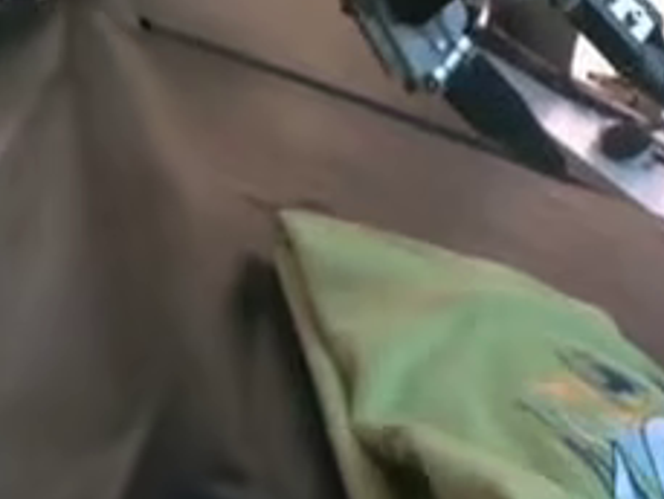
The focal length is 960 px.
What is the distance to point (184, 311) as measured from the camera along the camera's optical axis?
35.9 cm

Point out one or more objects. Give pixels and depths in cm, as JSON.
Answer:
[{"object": "shirt", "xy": [534, 401], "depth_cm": 32.5}]

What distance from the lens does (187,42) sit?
79.6cm

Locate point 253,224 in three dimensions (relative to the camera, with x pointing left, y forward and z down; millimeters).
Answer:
(36, 483, -11)

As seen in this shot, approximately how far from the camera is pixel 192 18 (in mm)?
882

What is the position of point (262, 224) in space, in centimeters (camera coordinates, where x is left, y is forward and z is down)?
(3.3, 49.0, -1.1)

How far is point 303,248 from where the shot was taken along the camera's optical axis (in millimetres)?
407

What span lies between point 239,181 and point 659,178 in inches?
31.77

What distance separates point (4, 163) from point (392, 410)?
202 mm

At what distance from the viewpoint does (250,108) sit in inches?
26.99

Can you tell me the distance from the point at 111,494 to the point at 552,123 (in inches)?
43.34

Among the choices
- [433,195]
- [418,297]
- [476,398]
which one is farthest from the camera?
[433,195]

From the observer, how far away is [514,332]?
371mm

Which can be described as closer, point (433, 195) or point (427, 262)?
point (427, 262)

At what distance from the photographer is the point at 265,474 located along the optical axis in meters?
0.288

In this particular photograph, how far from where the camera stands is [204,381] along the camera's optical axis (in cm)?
32.2

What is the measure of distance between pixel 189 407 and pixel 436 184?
440 millimetres

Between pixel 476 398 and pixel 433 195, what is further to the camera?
pixel 433 195
